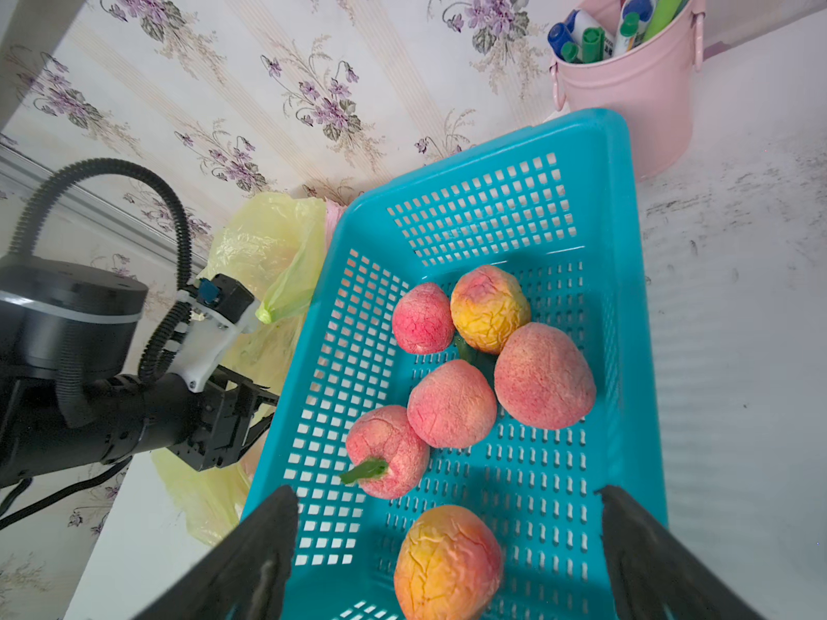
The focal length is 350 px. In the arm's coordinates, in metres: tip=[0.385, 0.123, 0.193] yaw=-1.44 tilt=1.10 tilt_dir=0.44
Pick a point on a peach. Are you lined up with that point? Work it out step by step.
Peach: pixel (544, 381)
Where the gripper would land if it went straight down: (586, 525)
Gap right in the image ~ 0.000 m
Gap up in the image ~ 0.073 m
Image right, in the arm's axes = (cos(yaw), sin(yaw)) = (cos(-1.44), sin(-1.44)) = (0.130, -0.991)
Image up, in the arm's axes = (-sin(yaw), cos(yaw)) = (0.991, 0.130)
Move = gap right * image right + gap up * image up = 0.000 * (0.130, -0.991) + 0.073 * (0.991, 0.130) = (0.072, 0.009) m
Goal = tip + move = (0.385, 0.123) + (0.072, 0.009) = (0.457, 0.132) m
Distance to move = sqrt(0.072**2 + 0.009**2) = 0.073 m
Lined up (within 0.02 m)? 0.073 >= 0.02, so no
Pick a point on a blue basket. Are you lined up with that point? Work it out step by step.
Blue basket: pixel (527, 204)
Where the gripper would land if it went straight down: (586, 525)
Gap right in the image ~ 0.006 m, after correcting for the viewing angle (in raw pixels, the point is left of the landing spot)
Gap up in the image ~ 0.223 m
Image right, in the arm's axes = (cos(yaw), sin(yaw)) = (cos(-1.44), sin(-1.44)) = (0.130, -0.991)
Image up, in the arm's axes = (-sin(yaw), cos(yaw)) = (0.991, 0.130)
Move = gap right * image right + gap up * image up = 0.006 * (0.130, -0.991) + 0.223 * (0.991, 0.130) = (0.222, 0.023) m
Goal = tip + move = (0.385, 0.123) + (0.222, 0.023) = (0.607, 0.146) m
Distance to move = sqrt(0.222**2 + 0.023**2) = 0.223 m
Lined up (within 0.02 m)? 0.223 >= 0.02, so no
